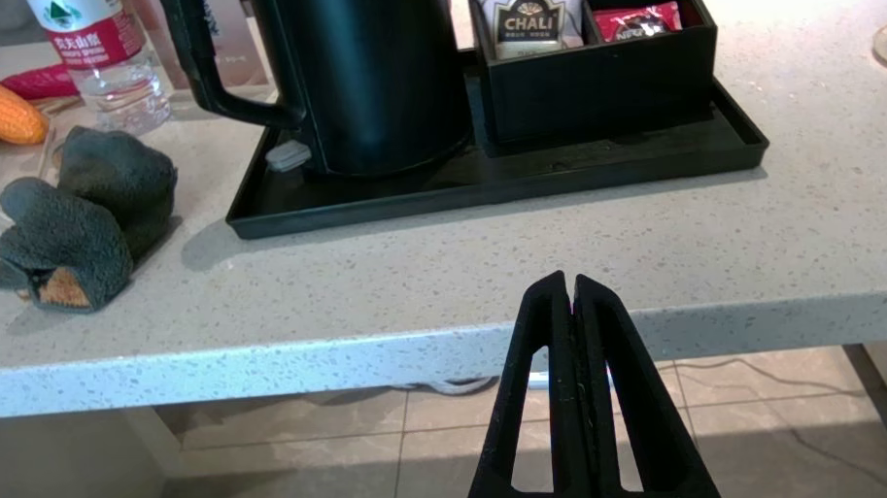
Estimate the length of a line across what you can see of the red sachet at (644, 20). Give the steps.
Physical size: about 6.3 cm
Endpoints: (599, 26), (679, 16)
Size in pixels = sqrt((679 - 599)^2 + (26 - 16)^2) = 81 px
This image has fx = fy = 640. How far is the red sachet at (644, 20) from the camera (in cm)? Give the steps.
Distance from the camera = focal length * physical size / size in pixels = 640 * 6.3 / 81 = 49.8 cm
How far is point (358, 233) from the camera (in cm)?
42.1
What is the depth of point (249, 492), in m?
1.357
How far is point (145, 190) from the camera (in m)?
0.418
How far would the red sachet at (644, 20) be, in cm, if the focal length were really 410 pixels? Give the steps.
Distance from the camera = focal length * physical size / size in pixels = 410 * 6.3 / 81 = 31.9 cm
